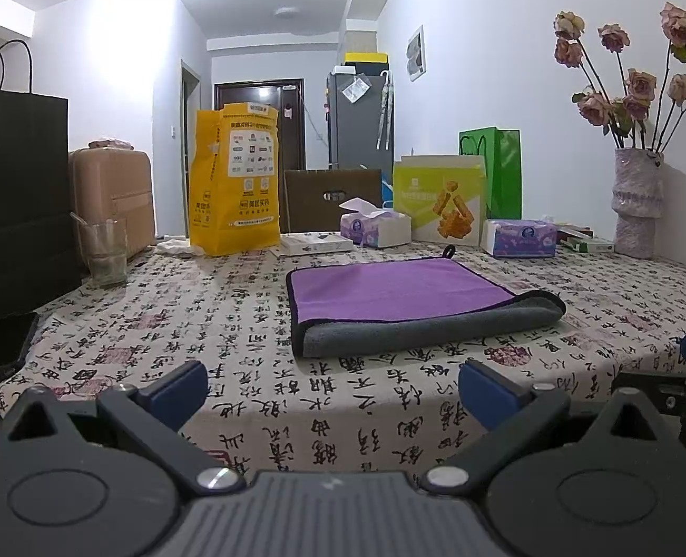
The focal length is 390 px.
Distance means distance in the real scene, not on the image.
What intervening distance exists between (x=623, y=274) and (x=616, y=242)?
0.213m

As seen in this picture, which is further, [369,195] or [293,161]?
[293,161]

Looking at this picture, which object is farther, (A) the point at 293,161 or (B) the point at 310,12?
(A) the point at 293,161

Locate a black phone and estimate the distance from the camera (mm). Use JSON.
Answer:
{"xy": [2, 346], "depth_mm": 300}

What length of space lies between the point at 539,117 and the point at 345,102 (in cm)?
233.9

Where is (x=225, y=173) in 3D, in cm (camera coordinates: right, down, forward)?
(-22.7, -20.2, 71.7)

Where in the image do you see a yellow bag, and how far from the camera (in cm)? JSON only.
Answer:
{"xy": [236, 185], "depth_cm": 72.9}

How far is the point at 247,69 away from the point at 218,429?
16.931 ft

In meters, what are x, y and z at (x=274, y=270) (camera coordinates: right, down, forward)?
(-0.112, -0.012, 0.641)

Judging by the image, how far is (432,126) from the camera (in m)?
2.315

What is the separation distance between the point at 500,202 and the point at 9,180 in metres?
0.934

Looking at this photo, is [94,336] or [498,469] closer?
[498,469]

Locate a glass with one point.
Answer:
[105,253]

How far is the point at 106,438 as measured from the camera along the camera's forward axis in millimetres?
79

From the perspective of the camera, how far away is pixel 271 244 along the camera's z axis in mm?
848

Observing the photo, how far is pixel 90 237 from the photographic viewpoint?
0.533 meters

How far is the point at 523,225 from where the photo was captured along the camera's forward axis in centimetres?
68.2

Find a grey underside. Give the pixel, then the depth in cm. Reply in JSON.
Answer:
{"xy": [424, 333], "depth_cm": 35.6}

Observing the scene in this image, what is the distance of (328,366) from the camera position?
1.079ft

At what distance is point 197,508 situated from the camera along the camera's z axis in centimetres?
5.0

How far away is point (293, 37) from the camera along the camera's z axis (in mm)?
4181
